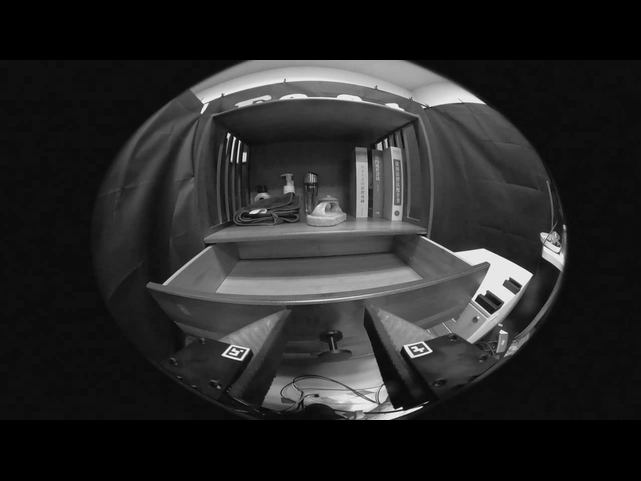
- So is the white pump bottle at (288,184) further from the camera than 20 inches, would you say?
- yes
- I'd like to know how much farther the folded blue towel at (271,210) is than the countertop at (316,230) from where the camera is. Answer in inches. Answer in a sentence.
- The depth gap between the countertop at (316,230) and the farther folded blue towel at (271,210) is 2.8 inches.
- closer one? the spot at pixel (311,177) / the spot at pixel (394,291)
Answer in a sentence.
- Comparing the spot at pixel (311,177) with the spot at pixel (394,291), the nearer to the camera is the spot at pixel (394,291).
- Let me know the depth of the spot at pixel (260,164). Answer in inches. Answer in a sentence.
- The depth of the spot at pixel (260,164) is 23.1 inches.
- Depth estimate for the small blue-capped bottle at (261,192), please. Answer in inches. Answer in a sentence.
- The distance from the camera to the small blue-capped bottle at (261,192) is 23.6 inches.
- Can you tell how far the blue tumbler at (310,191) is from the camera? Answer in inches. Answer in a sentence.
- The blue tumbler at (310,191) sits 23.9 inches from the camera.
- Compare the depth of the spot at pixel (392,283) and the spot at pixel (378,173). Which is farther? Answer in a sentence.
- In terms of distance to the camera, between the spot at pixel (392,283) and the spot at pixel (378,173) the larger belongs to the spot at pixel (378,173).
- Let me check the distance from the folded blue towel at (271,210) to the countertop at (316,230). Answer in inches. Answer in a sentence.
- A string stretched from the folded blue towel at (271,210) to the countertop at (316,230) would measure 6.6 inches.
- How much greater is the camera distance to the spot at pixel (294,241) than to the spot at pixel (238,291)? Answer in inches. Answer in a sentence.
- The depth gap between the spot at pixel (238,291) and the farther spot at pixel (294,241) is 5.6 inches.
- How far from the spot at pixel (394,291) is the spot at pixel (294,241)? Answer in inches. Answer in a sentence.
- Measured point to point, the spot at pixel (294,241) and the spot at pixel (394,291) are 14.6 inches apart.
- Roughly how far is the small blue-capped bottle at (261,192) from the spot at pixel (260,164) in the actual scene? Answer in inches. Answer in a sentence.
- Going straight from the small blue-capped bottle at (261,192) to the spot at pixel (260,164) covers 6.3 inches.
